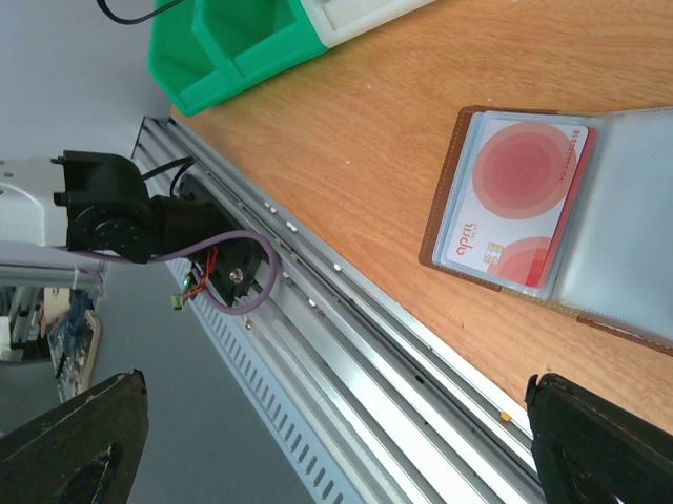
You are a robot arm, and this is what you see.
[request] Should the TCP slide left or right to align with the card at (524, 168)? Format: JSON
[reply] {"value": "right"}
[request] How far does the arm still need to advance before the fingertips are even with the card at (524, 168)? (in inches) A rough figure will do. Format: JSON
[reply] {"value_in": 6}
